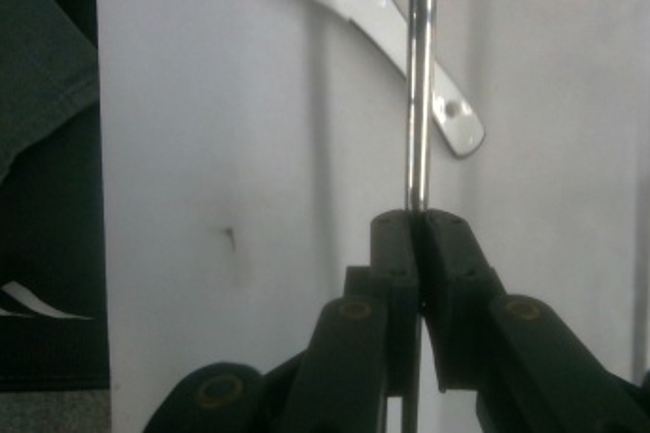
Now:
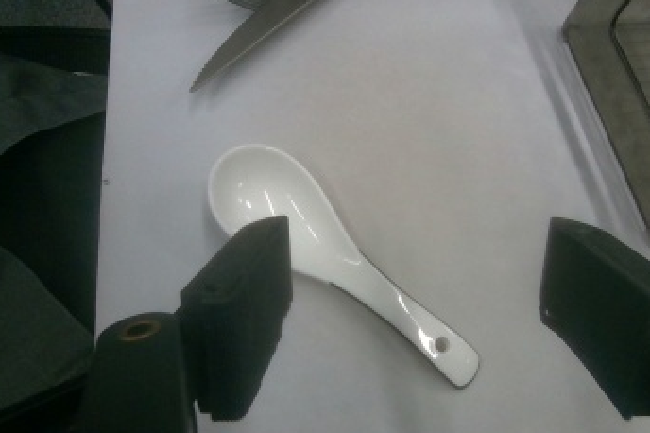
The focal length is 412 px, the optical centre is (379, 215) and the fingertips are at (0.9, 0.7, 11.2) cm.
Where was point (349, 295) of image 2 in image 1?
[367, 38]
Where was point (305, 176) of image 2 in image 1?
out of view
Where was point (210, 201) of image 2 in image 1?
out of view
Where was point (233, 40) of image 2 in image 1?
out of view
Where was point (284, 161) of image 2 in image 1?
out of view
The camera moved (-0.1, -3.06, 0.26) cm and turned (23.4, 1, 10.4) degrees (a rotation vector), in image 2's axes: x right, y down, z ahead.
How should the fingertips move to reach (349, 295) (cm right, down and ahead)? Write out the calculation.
Match in image 1: (367, 38)
Lens distortion: small
Corrected for the turn = (367, 38) rotated by (-23.4, -1, -10.4) degrees = (346, 220)
Shift in y = 220 − 295 = -75 px
Pixels from centre = 220 − 215 = 5 px
Depth = (focal length × move down − pixels from centre × move ahead) ÷ shift = (412 × (-3.06) − 5 × 0.26) ÷ (-75) = (-1260.72 − 1.3) ÷ (-75) = -1262.02 ÷ (-75) = 16.8 cm
Right of the camera = (x − centre x) × depth ÷ focal length = (349 − 379) × 16.8 ÷ 412 = -1.2 cm
Down from the camera = (y − centre y) × depth ÷ focal length = (295 − 215) × 16.8 ÷ 412 = 3.3 cm
From the fingertips = (right, down, depth) − fingertips = (-1.2, 3.3, 16.8) − (0.9, 0.7, 11.2) = (-2.1, 2.6, 5.6) cm
Between the fingers? no
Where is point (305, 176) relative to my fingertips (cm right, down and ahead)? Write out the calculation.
Match in image 1: out of view, so can't triangulate
Depth ≈ 17.7 cm
Right of the camera = (x − centre x) × depth ÷ focal length = (305 − 379) × 17.7 ÷ 412 = -3.2 cm
Down from the camera = (y − centre y) × depth ÷ focal length = (176 − 215) × 17.7 ÷ 412 = -1.7 cm
From the fingertips = (right, down, depth) − fingertips = (-3.2, -1.7, 17.7) − (0.9, 0.7, 11.2) = (-4.1, -2.4, 6.5) cm
Between the fingers? no
